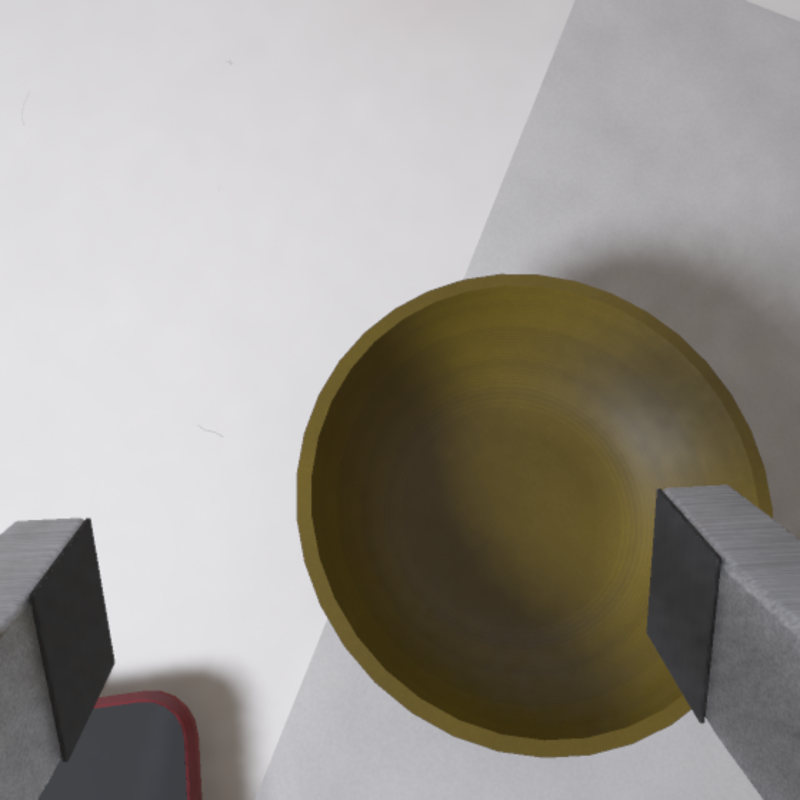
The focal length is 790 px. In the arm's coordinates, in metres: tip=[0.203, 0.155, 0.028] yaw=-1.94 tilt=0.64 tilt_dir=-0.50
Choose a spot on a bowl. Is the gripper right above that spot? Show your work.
Bowl: at (512, 506)
Where the gripper would land, going straight down: (357, 605)
Error right in the image ≈ 0.038 m
Error up in the image ≈ 0.022 m
Image right, in the arm's axes = (cos(yaw), sin(yaw)) = (cos(-1.94), sin(-1.94)) = (-0.361, -0.933)
Image up, in the arm's axes = (-sin(yaw), cos(yaw)) = (0.933, -0.361)
Move = error right · image right + error up · image up = 0.038 · (-0.361, -0.933) + 0.022 · (0.933, -0.361) = (0.007, -0.043) m
Goal = tip + move = (0.203, 0.155) + (0.007, -0.043) = (0.210, 0.112) m
Distance to move = √(0.007² + (-0.043)²) = 0.044 m
Lined up (within 0.02 m)? 0.044 ≥ 0.02, so no
